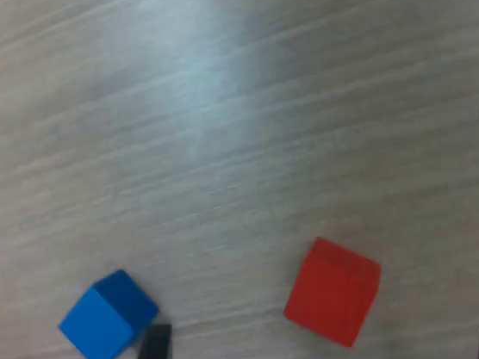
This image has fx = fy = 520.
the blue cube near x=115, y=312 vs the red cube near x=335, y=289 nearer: red cube
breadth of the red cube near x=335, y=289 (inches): 1.0
